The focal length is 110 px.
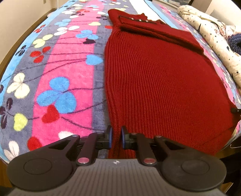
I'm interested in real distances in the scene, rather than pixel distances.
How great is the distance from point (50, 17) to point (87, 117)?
51.6 cm

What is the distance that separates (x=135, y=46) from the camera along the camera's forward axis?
0.909ft

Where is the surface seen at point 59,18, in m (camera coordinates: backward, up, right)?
(-0.330, 0.350, -0.246)

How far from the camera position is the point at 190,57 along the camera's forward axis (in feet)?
1.082

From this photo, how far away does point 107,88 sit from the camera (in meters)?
0.185

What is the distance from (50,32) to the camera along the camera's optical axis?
266 mm

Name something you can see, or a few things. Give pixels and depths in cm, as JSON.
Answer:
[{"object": "fleece blanket", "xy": [60, 63], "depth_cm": 20.9}]

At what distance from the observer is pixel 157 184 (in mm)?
40

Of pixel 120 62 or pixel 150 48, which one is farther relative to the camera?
pixel 150 48

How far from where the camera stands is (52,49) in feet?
0.744

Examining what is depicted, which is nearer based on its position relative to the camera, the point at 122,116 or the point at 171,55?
the point at 122,116

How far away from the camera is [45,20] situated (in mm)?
317

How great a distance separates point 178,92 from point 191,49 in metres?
0.319

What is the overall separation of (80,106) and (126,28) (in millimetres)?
289

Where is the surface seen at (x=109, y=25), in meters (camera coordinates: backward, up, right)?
(-0.342, 0.272, -0.027)

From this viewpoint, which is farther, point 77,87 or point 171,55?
point 171,55

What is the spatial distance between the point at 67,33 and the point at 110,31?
13.9 cm

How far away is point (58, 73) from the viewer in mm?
196
